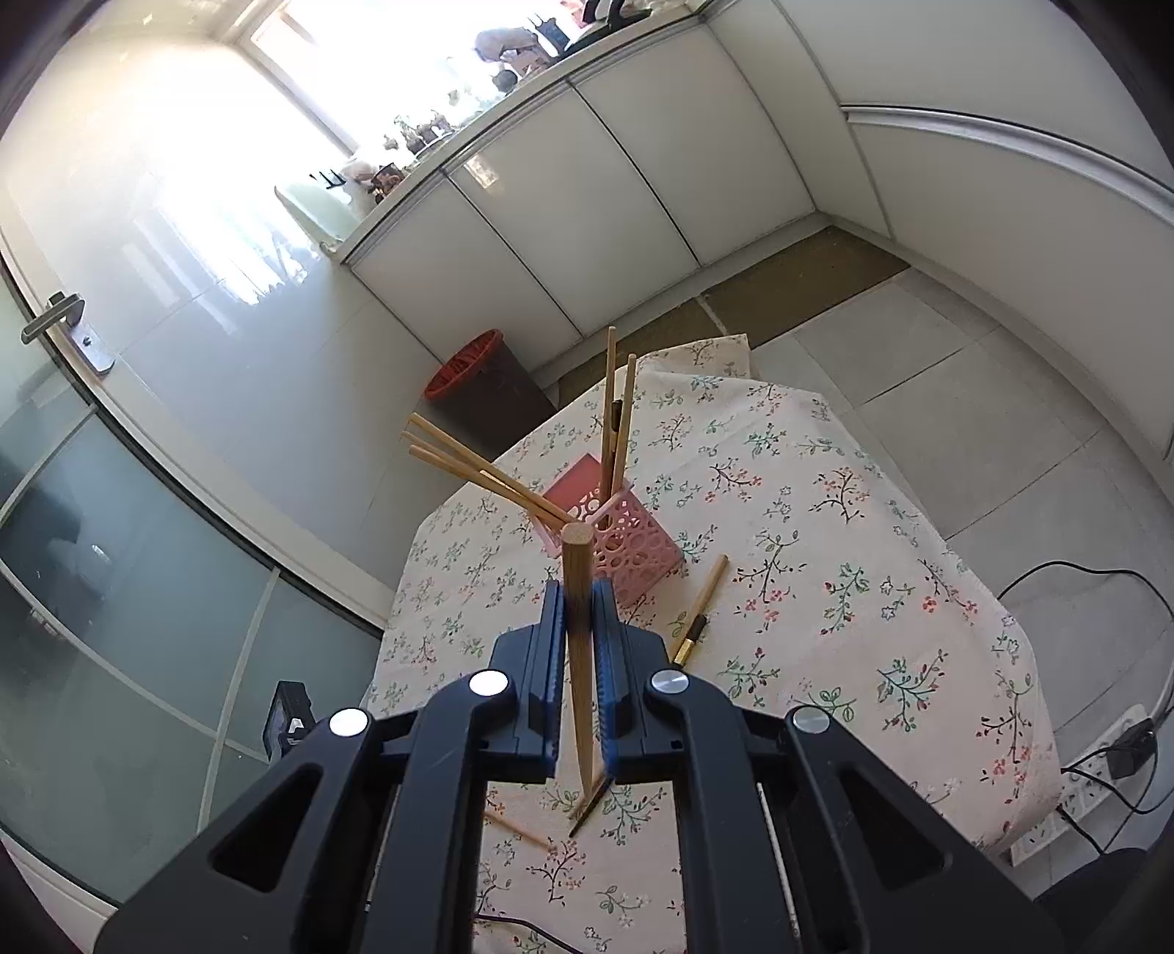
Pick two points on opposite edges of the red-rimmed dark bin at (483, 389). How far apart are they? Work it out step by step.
Physical span ≈ 22.6 cm
Edges: (453, 422), (524, 369)
Span in the image = sqrt((524 - 453)^2 + (422 - 369)^2) = 89 px
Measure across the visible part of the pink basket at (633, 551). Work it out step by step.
Physical span ≈ 11.7 cm
Edges: (566, 472), (654, 583)
Span in the image = sqrt((654 - 566)^2 + (583 - 472)^2) = 142 px
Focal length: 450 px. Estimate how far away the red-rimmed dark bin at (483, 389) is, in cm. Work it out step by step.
Distance from the camera = focal length * physical span / span in the image = 450 * 22.6 / 89 = 114.3 cm
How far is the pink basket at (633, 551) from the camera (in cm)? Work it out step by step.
Distance from the camera = focal length * physical span / span in the image = 450 * 11.7 / 142 = 37.1 cm
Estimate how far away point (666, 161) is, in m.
0.907
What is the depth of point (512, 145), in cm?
87.3
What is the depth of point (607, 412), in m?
0.267
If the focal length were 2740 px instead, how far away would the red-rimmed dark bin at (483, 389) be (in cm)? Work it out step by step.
Distance from the camera = focal length * physical span / span in the image = 2740 * 22.6 / 89 = 695.8 cm
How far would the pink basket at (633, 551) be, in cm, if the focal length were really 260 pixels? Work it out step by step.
Distance from the camera = focal length * physical span / span in the image = 260 * 11.7 / 142 = 21.4 cm
